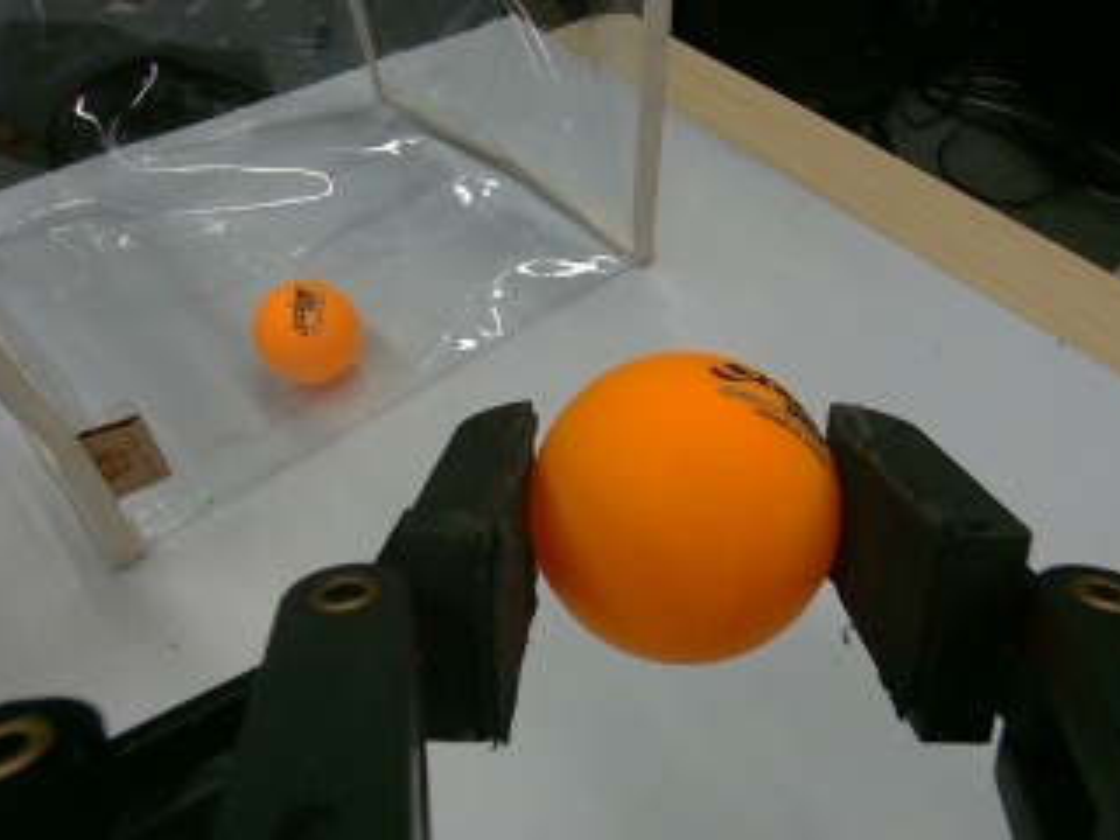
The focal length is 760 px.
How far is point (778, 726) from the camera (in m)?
0.234
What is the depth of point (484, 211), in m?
0.379
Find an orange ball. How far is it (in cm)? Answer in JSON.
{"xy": [684, 509], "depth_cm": 7.7}
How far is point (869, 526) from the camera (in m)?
0.082
